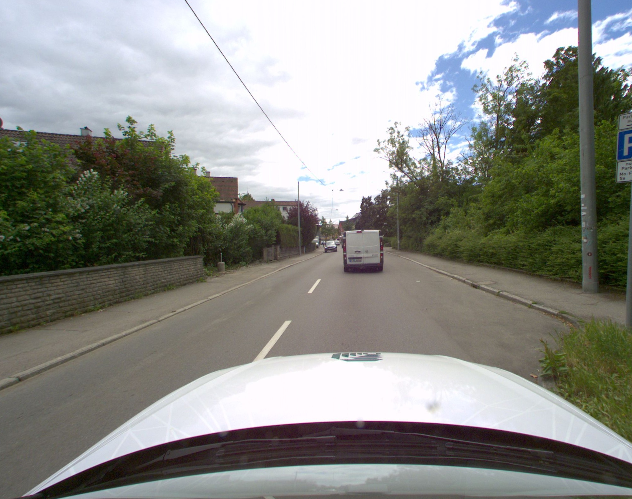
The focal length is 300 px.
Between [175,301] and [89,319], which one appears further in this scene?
[175,301]

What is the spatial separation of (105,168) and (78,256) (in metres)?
2.74

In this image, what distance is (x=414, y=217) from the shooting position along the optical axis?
25378 millimetres

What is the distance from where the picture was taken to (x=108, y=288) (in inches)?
316

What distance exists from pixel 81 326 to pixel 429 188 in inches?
919

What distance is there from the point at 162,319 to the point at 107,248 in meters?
3.77

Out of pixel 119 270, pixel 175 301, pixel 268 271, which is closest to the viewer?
pixel 119 270

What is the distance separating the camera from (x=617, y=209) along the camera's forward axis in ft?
23.8

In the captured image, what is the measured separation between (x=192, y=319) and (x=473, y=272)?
32.8 feet

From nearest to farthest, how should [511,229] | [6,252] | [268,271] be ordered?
[6,252]
[511,229]
[268,271]

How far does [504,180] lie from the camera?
11933 mm

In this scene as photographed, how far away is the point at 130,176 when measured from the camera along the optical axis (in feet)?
34.5

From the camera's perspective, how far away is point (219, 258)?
65.0 feet

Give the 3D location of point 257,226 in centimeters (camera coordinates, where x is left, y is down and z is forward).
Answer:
(390, -158, 2169)

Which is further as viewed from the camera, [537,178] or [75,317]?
[537,178]

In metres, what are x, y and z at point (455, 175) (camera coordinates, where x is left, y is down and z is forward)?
(-12.13, -6.29, 24.58)

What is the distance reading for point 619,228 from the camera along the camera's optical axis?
6.30 m

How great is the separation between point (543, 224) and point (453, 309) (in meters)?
6.86

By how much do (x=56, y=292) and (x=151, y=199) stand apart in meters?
4.79

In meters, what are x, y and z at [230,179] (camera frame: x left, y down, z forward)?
(11.25, -9.51, 42.44)

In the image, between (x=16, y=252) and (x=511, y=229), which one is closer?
(x=16, y=252)

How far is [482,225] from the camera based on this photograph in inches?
590

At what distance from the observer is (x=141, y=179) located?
11544mm
